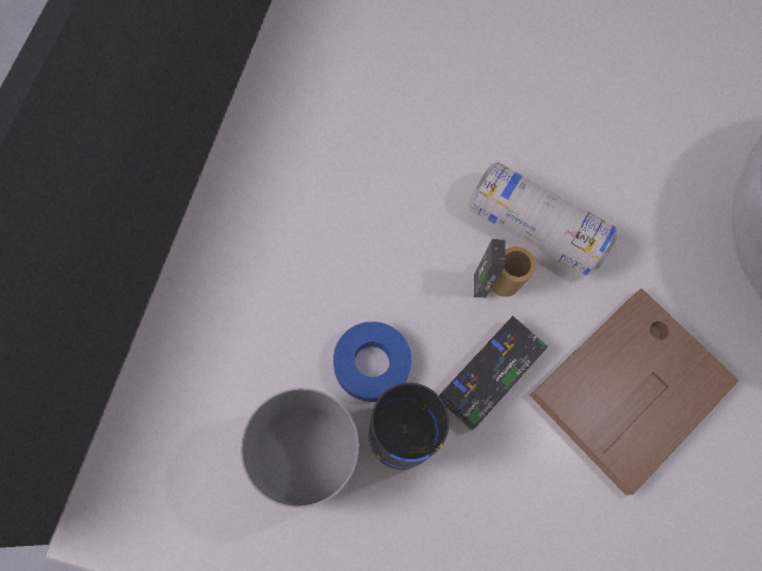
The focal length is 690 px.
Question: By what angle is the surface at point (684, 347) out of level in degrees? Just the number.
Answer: 0

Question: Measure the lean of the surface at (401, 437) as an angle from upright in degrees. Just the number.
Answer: 90

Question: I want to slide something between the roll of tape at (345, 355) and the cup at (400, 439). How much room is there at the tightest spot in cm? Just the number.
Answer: 0.5

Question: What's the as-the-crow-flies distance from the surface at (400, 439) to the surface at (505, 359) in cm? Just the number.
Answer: 11.6

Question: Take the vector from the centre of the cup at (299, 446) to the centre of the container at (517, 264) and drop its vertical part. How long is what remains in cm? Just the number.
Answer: 24.6

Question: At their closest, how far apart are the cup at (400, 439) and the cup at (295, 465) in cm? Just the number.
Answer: 1.1

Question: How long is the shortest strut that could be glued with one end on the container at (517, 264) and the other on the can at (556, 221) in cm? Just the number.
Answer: 2.2

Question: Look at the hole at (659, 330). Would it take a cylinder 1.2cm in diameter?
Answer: yes

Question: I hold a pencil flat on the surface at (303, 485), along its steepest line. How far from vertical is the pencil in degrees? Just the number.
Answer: 90

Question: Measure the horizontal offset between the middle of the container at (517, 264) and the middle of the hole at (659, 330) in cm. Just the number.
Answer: 14.5

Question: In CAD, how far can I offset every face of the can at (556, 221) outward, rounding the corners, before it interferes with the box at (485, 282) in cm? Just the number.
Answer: 4.1

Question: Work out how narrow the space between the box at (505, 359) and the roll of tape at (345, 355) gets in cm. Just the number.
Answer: 3.2

